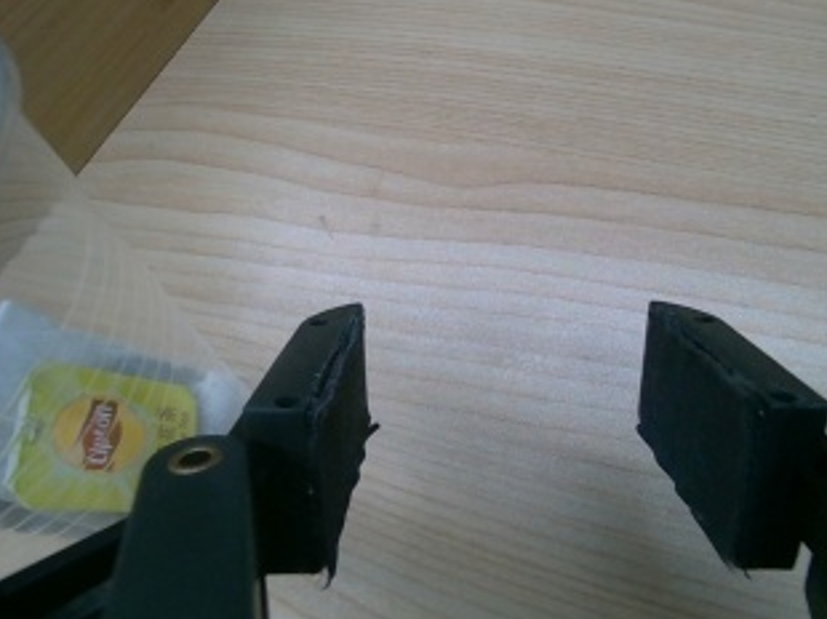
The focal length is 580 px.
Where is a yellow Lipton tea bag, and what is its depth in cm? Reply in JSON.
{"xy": [100, 417], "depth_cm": 10.9}
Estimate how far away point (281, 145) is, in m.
0.188
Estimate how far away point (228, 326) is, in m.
0.155
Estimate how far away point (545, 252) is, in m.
0.155
